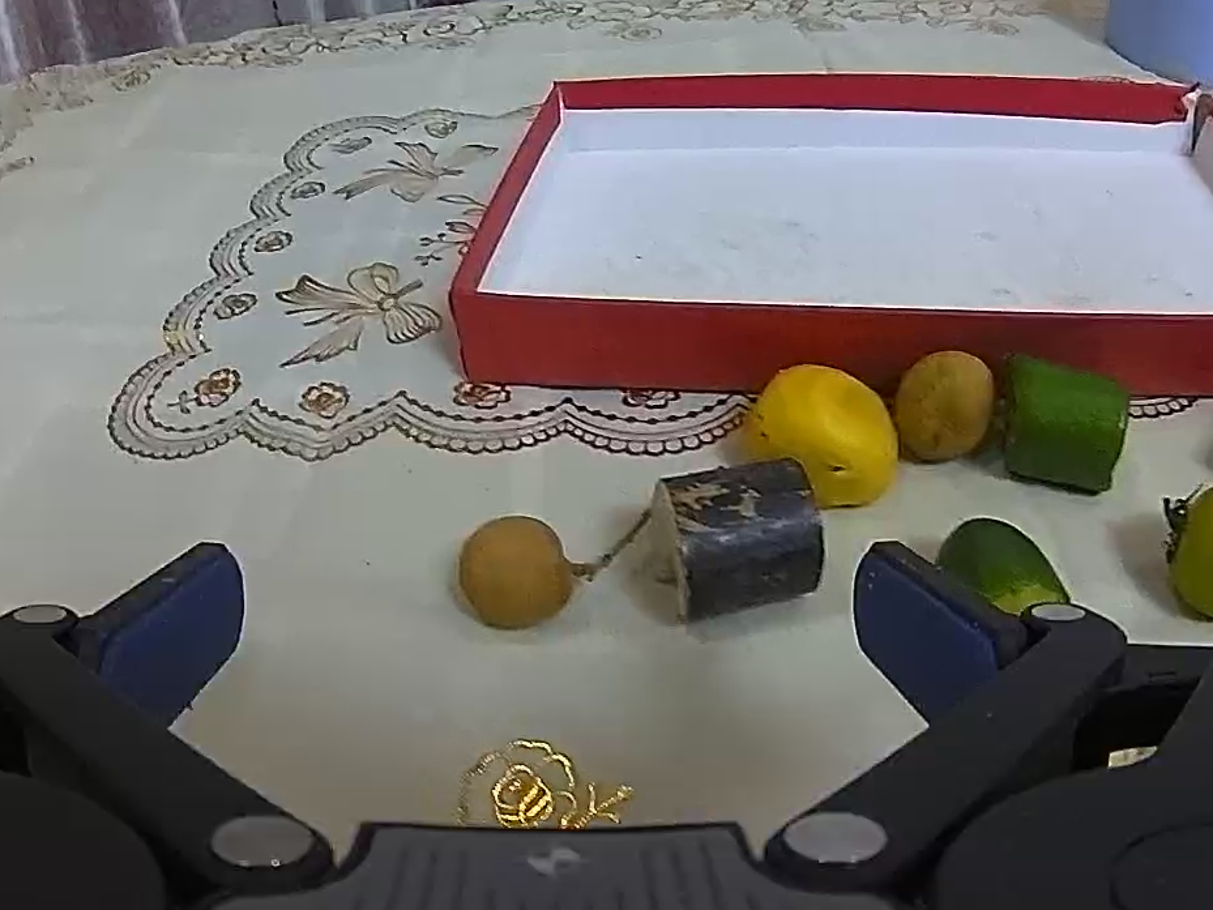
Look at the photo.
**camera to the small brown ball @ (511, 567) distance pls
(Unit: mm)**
222 millimeters

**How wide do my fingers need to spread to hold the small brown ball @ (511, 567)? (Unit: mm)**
26 millimeters

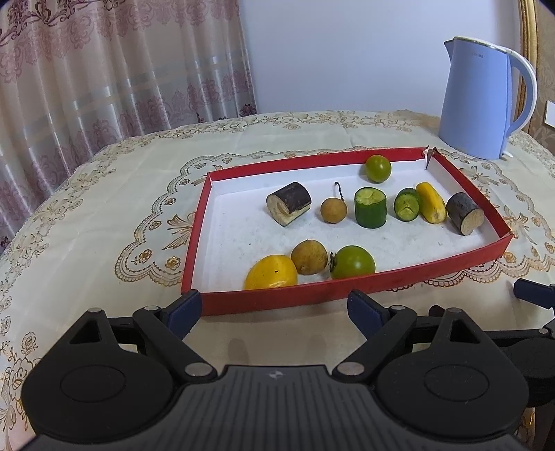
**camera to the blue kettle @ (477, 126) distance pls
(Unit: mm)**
345 millimeters

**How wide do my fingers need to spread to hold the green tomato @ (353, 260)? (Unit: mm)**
24 millimeters

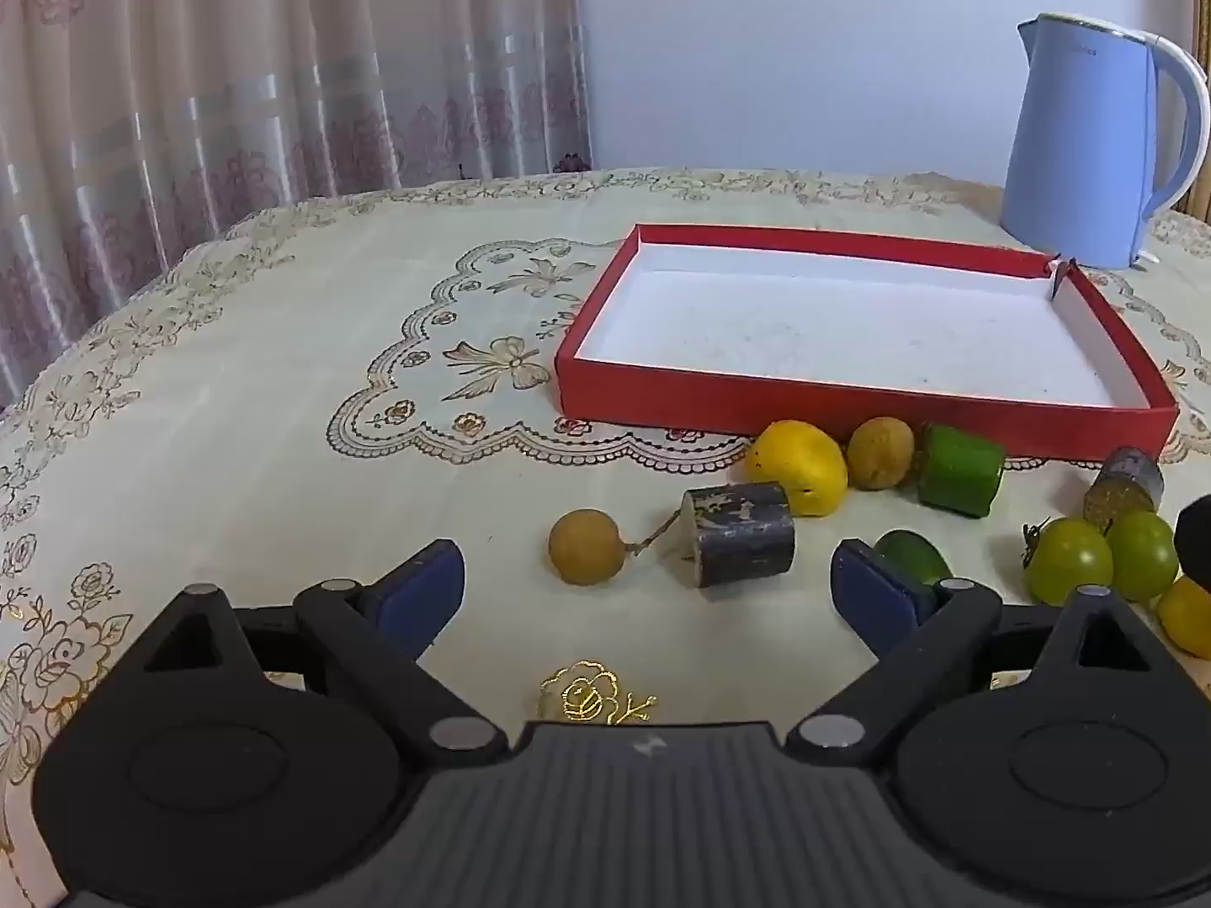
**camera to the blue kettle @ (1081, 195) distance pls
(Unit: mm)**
454 millimeters

